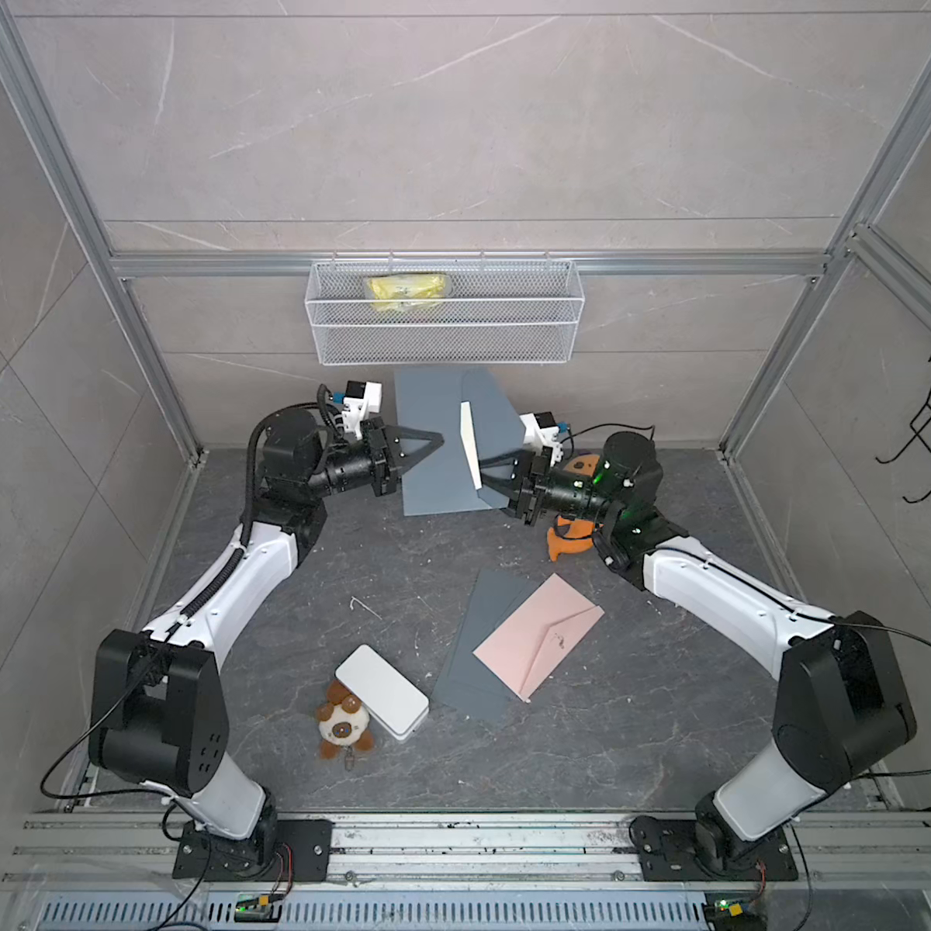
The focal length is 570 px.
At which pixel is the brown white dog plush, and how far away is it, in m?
(344, 720), 0.828 m
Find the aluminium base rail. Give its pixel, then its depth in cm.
(488, 872), 74.3 cm
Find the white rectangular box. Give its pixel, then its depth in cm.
(395, 700), 83.3 cm
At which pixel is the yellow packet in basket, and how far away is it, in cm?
(391, 292), 85.4 cm
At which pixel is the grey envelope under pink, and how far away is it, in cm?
(468, 681), 90.2 cm
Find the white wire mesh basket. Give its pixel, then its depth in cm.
(389, 311), 91.0 cm
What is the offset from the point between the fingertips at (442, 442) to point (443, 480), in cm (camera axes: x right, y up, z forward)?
0.1, -5.0, -2.6
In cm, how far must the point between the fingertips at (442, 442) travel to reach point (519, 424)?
10.6
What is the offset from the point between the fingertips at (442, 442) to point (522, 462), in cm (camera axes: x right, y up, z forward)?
9.8, -2.8, -3.8
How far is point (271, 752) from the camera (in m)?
0.838
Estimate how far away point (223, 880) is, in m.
0.736
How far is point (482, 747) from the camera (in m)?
0.838
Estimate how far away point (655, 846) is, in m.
0.748
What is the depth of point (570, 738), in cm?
85.0
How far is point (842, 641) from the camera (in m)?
0.499
